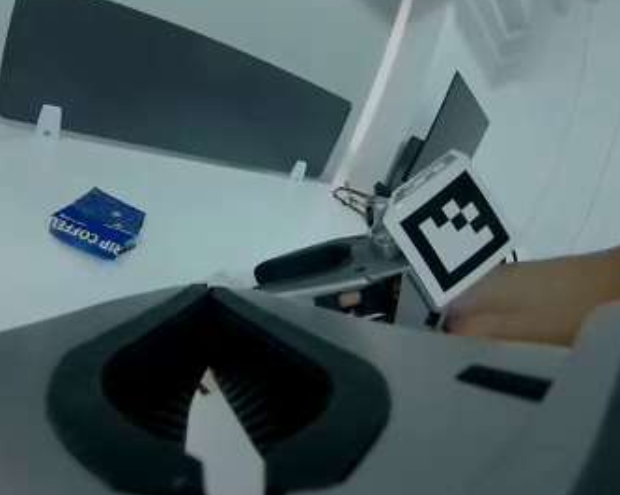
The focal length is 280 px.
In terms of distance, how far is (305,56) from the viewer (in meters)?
0.829

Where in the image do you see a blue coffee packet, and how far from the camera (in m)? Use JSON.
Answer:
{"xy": [101, 223], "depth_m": 0.233}

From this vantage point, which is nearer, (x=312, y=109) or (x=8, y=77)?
(x=8, y=77)

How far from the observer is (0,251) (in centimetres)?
14.8

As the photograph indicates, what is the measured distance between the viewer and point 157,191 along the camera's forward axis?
36.4 centimetres

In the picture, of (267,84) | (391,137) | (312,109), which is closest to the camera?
(267,84)

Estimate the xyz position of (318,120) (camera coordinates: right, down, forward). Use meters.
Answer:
(0.035, -0.313, 0.683)

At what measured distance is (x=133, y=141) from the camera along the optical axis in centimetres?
41.0

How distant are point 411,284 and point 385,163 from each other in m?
1.075

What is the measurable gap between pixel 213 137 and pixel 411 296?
48.6 cm

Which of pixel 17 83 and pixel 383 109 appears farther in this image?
pixel 383 109

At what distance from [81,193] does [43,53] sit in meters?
0.247

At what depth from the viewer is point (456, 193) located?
16.7 cm

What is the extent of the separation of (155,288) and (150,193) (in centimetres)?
18.5

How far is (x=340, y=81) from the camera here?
3.267 feet

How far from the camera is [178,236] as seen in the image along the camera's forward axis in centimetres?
31.1

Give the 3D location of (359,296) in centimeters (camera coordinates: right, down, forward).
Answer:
(3.5, 3.4, 21.5)

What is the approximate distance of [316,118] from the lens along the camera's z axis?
674 mm
